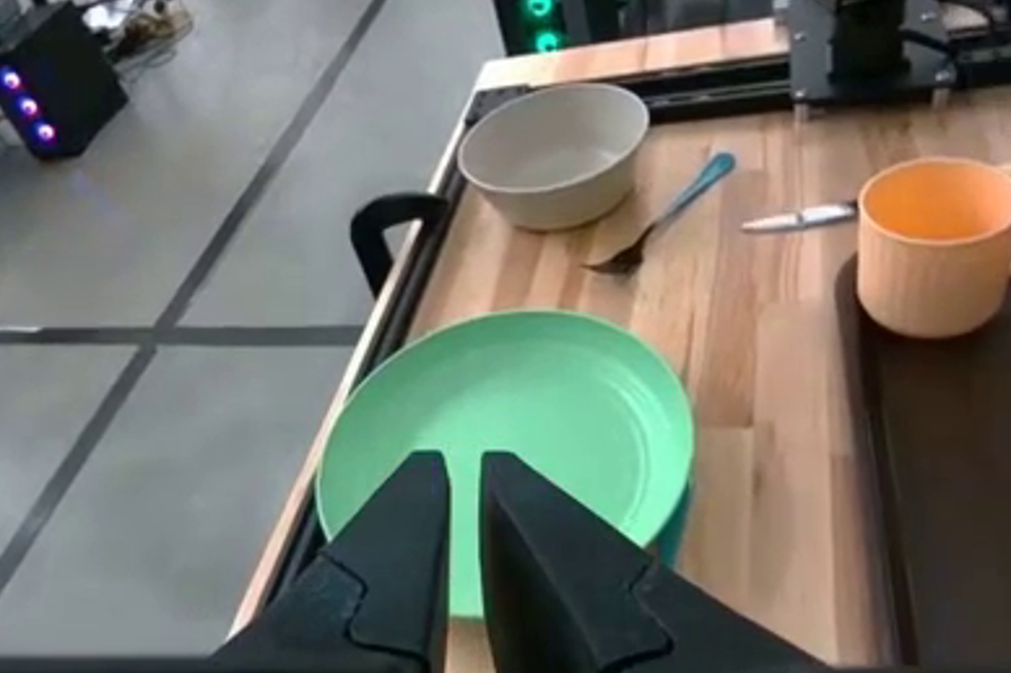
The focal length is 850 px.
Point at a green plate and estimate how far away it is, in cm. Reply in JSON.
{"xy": [536, 383], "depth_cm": 63.3}
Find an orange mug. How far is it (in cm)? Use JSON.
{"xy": [942, 203], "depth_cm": 54.4}
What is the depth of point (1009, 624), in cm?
42.2
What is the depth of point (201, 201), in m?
2.91
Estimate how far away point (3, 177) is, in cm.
361.6
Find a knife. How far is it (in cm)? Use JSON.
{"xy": [791, 222], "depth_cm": 67.3}
